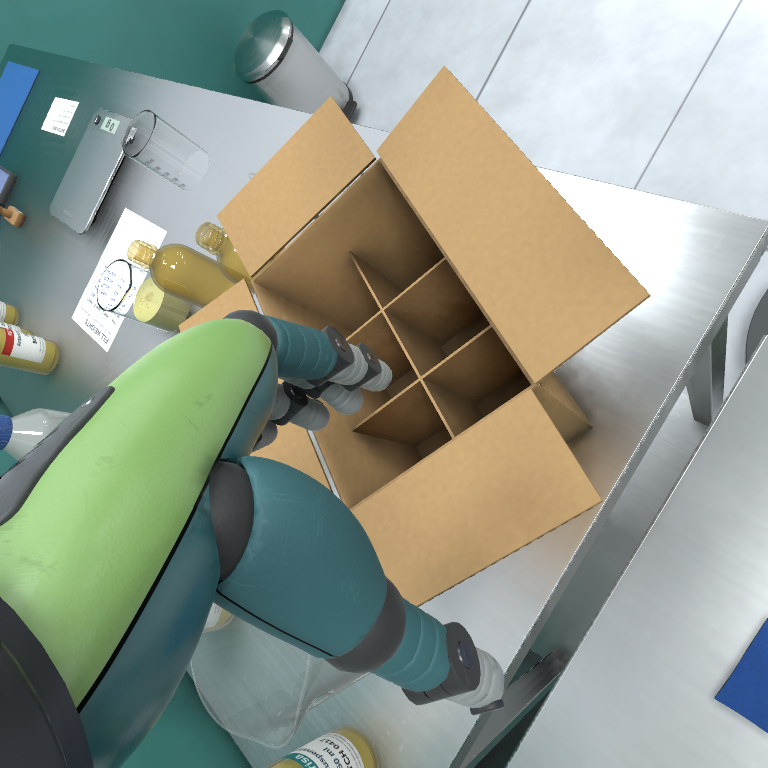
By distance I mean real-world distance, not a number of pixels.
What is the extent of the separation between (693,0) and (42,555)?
1.87 meters

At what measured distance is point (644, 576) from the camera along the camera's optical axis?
0.41 metres

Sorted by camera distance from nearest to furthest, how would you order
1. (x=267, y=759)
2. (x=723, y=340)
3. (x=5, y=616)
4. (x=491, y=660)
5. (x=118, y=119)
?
(x=5, y=616) < (x=491, y=660) < (x=267, y=759) < (x=723, y=340) < (x=118, y=119)

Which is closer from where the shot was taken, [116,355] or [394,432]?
[394,432]

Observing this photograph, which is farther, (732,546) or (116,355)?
(116,355)

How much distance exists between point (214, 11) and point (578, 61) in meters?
1.22

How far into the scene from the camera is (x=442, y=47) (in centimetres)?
179.9

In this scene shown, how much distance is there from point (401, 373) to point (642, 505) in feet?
2.39

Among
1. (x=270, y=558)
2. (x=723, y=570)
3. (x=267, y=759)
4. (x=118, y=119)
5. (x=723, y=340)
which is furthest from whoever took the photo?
(x=118, y=119)

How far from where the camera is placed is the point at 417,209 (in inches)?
13.97

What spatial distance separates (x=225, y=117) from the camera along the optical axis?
0.79 metres

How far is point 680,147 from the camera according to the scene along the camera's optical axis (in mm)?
1316

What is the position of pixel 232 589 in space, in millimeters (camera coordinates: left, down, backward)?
(27, 37, -94)

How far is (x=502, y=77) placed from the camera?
1.64m

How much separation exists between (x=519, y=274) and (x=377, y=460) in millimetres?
189

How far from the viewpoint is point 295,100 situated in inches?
71.52

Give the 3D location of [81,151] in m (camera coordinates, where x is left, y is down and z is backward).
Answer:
(0.564, -0.434, -0.985)

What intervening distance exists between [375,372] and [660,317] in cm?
31.0

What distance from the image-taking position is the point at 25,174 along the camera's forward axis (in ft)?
3.77

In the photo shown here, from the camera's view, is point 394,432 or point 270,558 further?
point 394,432

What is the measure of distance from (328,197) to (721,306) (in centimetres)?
30.8

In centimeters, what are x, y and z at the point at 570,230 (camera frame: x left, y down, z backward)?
(-10.0, -8.3, -28.4)

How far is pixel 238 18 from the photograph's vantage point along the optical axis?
1863mm
